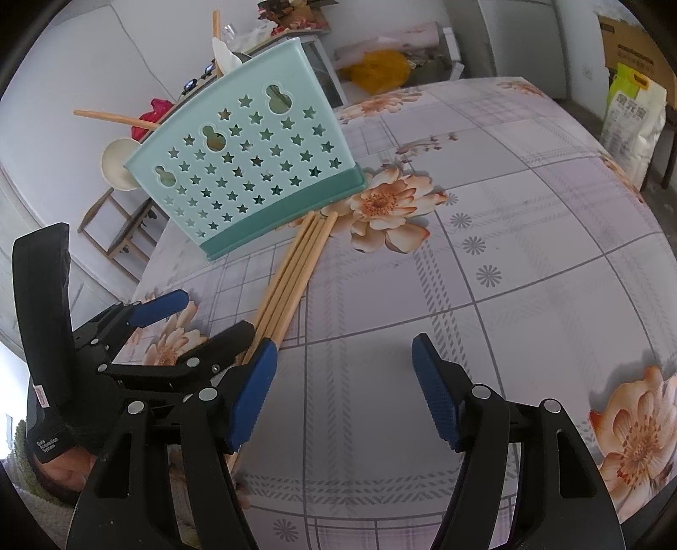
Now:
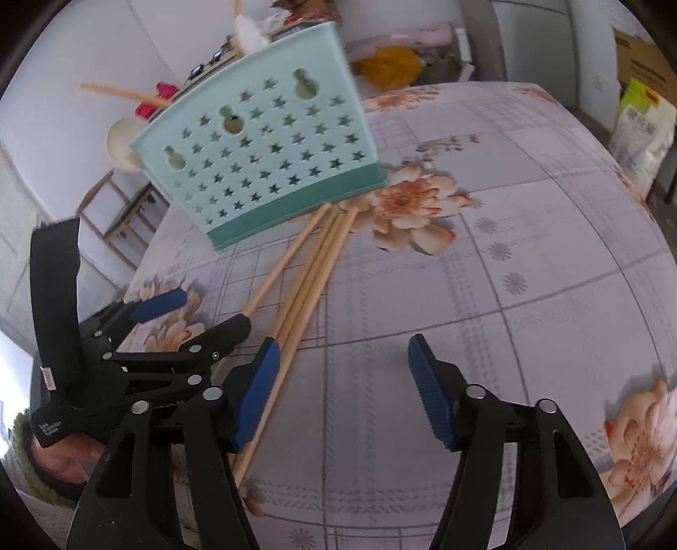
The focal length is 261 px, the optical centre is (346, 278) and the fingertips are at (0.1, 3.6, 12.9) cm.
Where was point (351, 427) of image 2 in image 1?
[329, 420]
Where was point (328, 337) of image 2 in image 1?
[307, 336]
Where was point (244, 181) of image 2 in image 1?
[230, 194]
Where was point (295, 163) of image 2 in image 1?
[276, 174]
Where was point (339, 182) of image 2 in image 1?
[320, 189]
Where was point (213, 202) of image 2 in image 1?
[203, 216]
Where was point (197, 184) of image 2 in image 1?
[187, 199]
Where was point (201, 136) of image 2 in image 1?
[187, 154]
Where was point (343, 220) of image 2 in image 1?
[323, 225]
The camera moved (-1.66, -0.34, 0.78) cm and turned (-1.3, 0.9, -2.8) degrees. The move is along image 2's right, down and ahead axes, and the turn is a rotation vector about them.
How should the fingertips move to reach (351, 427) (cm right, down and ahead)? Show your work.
In image 1: (329, 420)
Lens distortion: too large to triangulate
Depth: about 11.0 cm
Right of the camera: about 0.3 cm
Down from the camera: about 7.1 cm
From the fingertips = (right, down, depth) - fingertips = (0.3, 7.1, 11.0) - (0.1, 3.6, 12.9) = (0.2, 3.5, -1.9) cm
Is that point where the fingertips would close? no
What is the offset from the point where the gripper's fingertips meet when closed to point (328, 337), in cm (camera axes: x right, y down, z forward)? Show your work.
In image 1: (307, 336)
Lens distortion: small
Without the rotation = (307, 336) rotated by (1.3, -0.9, 2.8) degrees = (300, 328)
Parallax in x = 300 - 328 = -28 px
Pixels from centre = 300 - 346 = -46 px
Depth = (focal length * move right - pixels from centre * move ahead) / parallax = (261 * (-1.66) - (-46) * 0.78) / (-28) = (-433.26 - (-35.88)) / (-28) = -397.38 / (-28) = 14.2 cm
Right of the camera = (x - centre x) * depth / focal length = (328 - 346) * 14.2 / 261 = -1.0 cm
Down from the camera = (y - centre y) * depth / focal length = (337 - 278) * 14.2 / 261 = 3.2 cm
From the fingertips = (right, down, depth) - fingertips = (-1.0, 3.2, 14.2) - (0.1, 3.6, 12.9) = (-1.1, -0.4, 1.3) cm
Is that point where the fingertips would close? maybe
